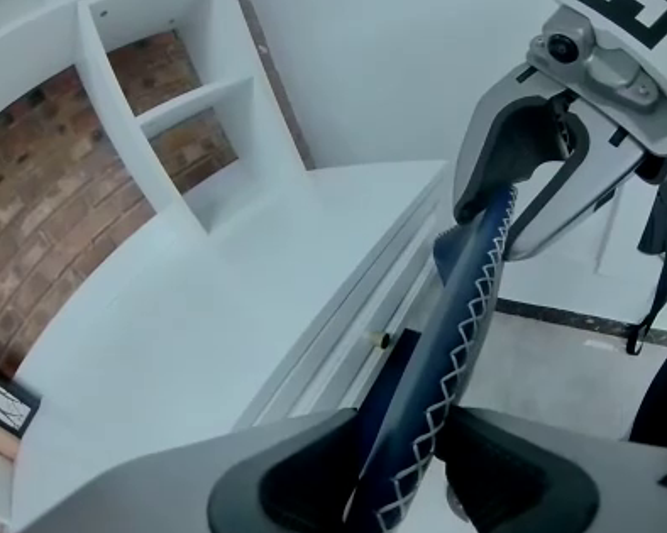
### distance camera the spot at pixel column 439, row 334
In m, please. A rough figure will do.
~0.11 m

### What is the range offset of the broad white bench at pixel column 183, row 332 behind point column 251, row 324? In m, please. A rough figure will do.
~0.04 m

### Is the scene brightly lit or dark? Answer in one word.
Bright

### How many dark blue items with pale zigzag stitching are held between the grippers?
There is one dark blue item with zigzag stitching.

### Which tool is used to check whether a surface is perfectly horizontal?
A spirit level

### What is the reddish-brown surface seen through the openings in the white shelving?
A brick wall

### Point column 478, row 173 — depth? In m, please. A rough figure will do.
~0.14 m

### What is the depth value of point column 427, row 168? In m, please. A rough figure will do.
~0.40 m

